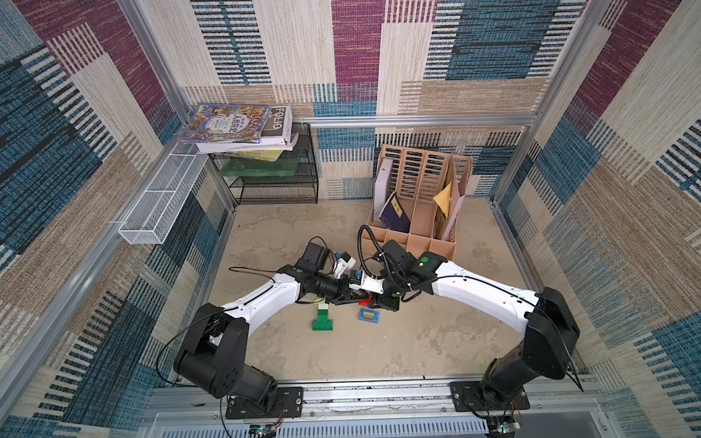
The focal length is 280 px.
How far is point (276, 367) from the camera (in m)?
0.810
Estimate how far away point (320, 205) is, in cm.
122.8
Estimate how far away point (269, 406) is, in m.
0.672
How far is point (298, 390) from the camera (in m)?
0.766
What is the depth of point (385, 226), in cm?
98.8
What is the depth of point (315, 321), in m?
0.867
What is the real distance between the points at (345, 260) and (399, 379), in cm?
38.3
